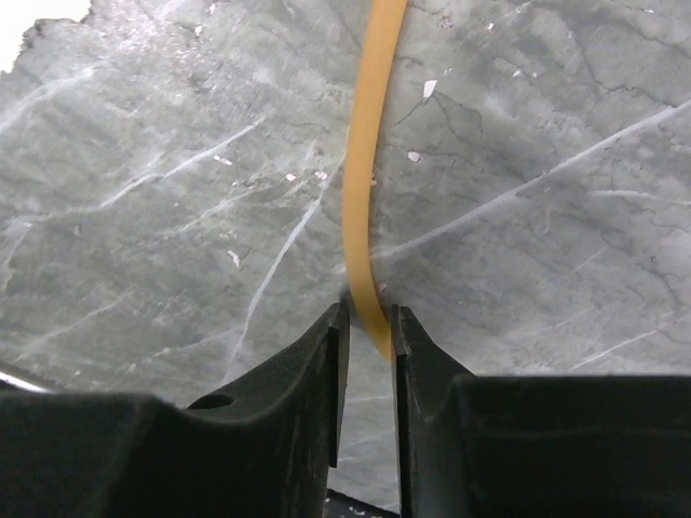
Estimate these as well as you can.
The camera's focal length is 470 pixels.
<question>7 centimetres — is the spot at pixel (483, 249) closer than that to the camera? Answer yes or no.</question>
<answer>no</answer>
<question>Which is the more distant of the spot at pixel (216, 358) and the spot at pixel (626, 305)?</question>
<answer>spot at pixel (216, 358)</answer>
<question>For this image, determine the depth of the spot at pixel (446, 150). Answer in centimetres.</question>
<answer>11.9</answer>
